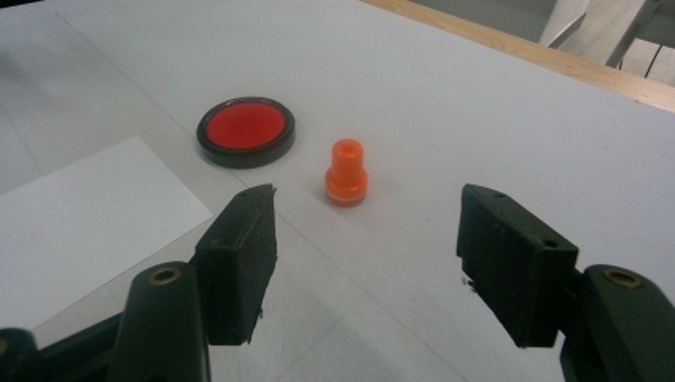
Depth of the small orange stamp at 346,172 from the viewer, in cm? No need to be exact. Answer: 20 centimeters
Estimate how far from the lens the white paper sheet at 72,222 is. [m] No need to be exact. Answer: 0.20 meters
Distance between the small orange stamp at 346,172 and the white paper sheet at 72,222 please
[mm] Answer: 164 millimeters
